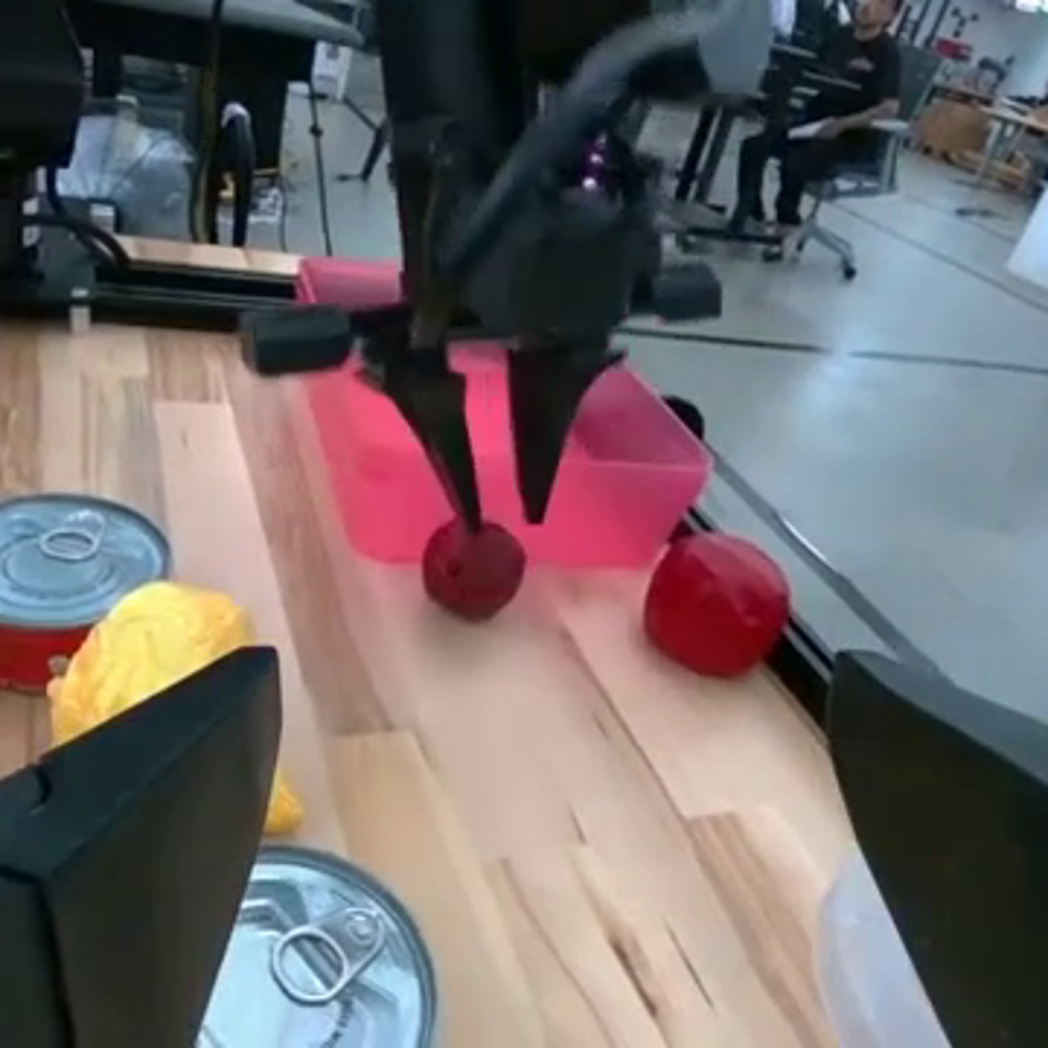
### Should the operator aim the camera further right or left to frame the dark red apple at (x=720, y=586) in the middle?
a) right b) left
a) right

### To keep the dark red apple in the shot while discarding one half, right or left, which half goes?
a) right b) left
b) left

